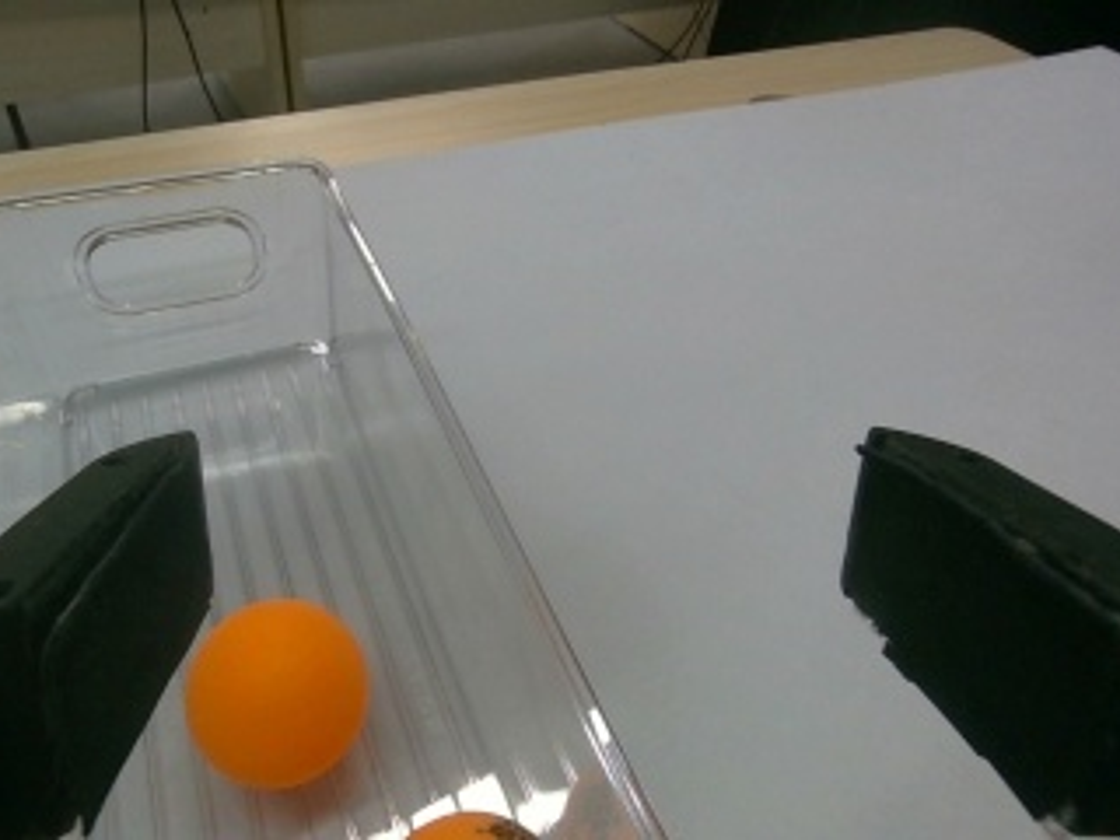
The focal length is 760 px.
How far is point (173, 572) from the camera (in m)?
0.08
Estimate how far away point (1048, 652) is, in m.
0.07
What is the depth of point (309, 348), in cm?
27.8
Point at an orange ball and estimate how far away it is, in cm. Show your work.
Location: (278, 673)
Edge pixels: (216, 630), (342, 757)
Size in the image = sqrt((342 - 216)^2 + (757 - 630)^2) = 179 px
Real size ≈ 3.9 cm
Distance = focal length * real size / size in the image = 760 * 3.9 / 179 = 16.6 cm
